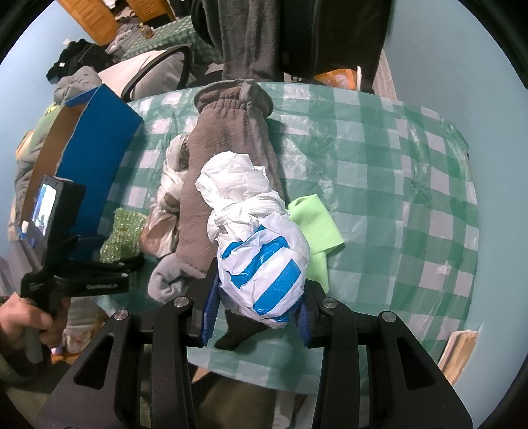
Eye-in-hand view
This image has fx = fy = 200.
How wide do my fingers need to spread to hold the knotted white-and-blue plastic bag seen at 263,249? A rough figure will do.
4 centimetres

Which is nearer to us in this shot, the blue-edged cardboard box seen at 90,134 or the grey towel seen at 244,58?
The blue-edged cardboard box

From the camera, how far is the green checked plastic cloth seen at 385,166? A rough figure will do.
19 centimetres

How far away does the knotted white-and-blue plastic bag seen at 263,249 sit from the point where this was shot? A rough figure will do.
9 centimetres

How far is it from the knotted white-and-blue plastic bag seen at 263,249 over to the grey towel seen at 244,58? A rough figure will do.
59 centimetres

